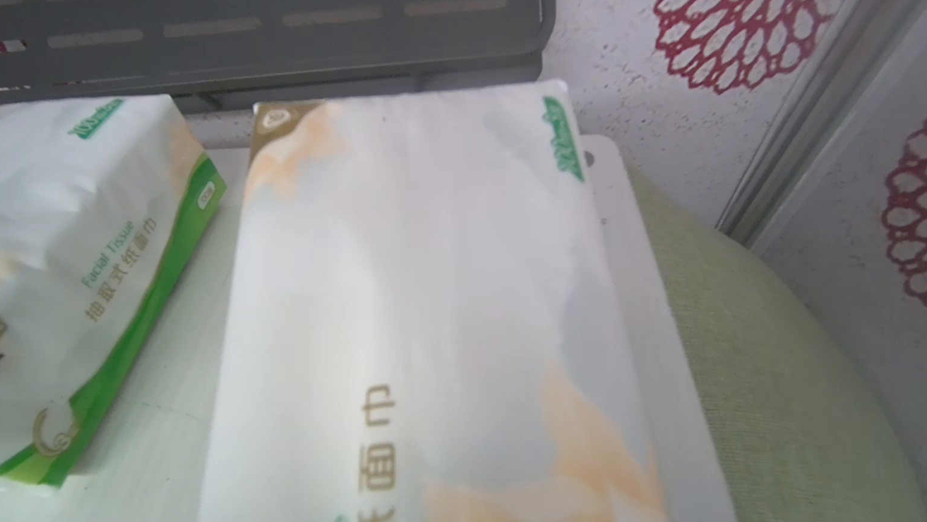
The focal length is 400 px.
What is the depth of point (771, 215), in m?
0.48
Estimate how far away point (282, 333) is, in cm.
7.6
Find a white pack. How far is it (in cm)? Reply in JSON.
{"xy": [38, 227], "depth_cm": 12.3}
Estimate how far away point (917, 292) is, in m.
0.35
